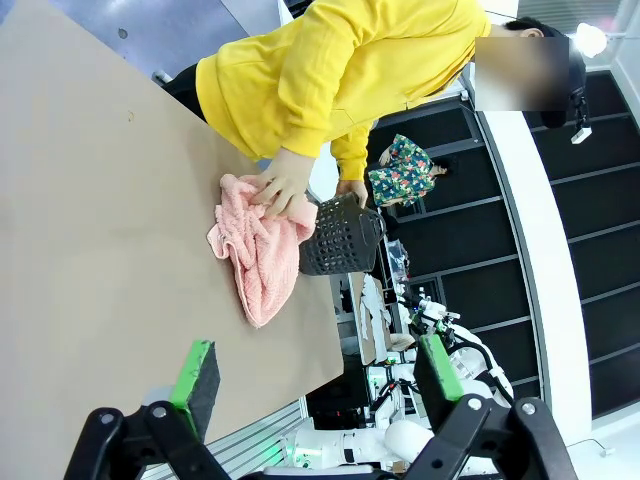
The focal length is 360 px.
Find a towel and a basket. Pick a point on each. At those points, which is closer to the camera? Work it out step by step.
Towel: pixel (261, 245), depth ≈ 69.9 cm
Basket: pixel (350, 230), depth ≈ 92.4 cm
Depths: 69.9 < 92.4
Answer: towel
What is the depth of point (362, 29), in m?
0.609
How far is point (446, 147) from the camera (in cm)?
426.0
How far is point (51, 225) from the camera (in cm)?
32.0
